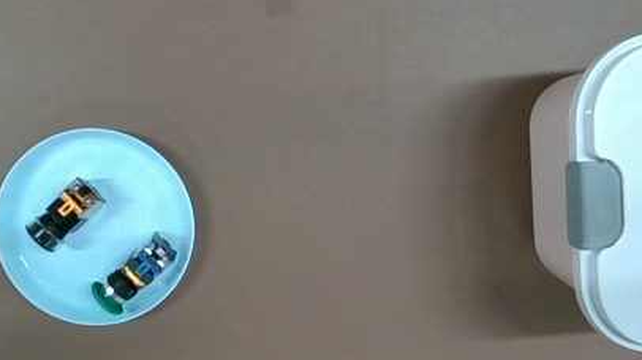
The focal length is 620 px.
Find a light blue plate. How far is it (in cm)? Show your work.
Location: (144, 191)
Opposite edges: (94, 128), (94, 324)
Span in pixels = 324 - 128 = 196 px
Physical span ≈ 18.4 cm
Depth = focal length × physical span / span in pixels = 620 × 18.4 / 196 = 58.2 cm
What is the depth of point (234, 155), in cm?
58.1
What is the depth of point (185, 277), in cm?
59.0
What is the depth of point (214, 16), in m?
0.569
